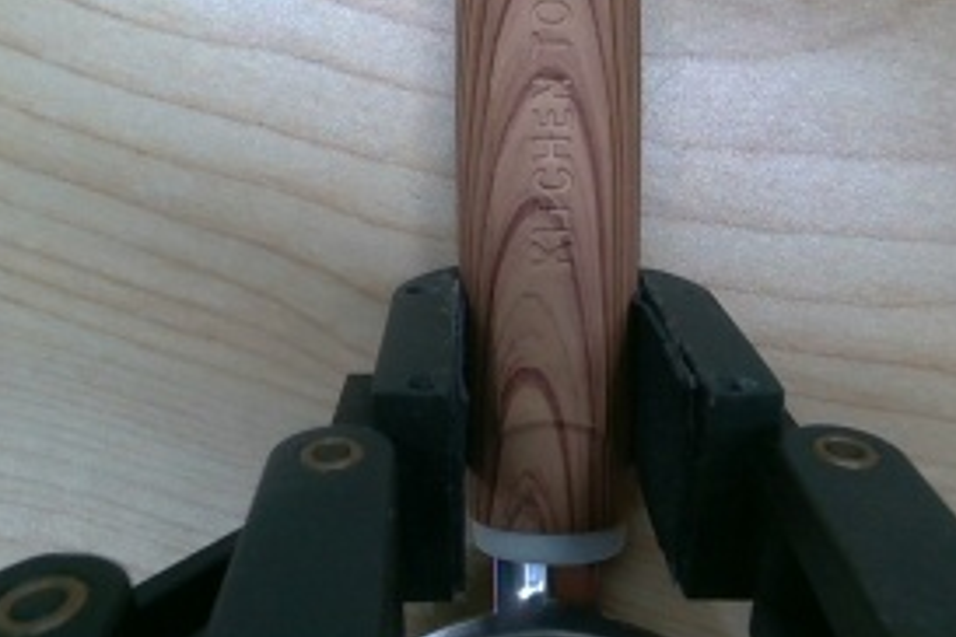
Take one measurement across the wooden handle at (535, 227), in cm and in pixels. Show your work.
Actual span ≈ 2.0 cm
Endpoints: (460, 227), (635, 227)
Span in pixels = 635 - 460 = 175 px
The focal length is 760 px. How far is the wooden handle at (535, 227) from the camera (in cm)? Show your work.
Distance from the camera = focal length · actual span / span in pixels = 760 · 2.0 / 175 = 8.7 cm
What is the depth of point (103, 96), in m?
0.107
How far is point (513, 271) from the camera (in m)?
0.086
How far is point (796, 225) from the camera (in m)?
0.110
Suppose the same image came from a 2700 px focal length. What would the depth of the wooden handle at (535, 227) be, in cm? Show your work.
Distance from the camera = focal length · actual span / span in pixels = 2700 · 2.0 / 175 = 30.9 cm
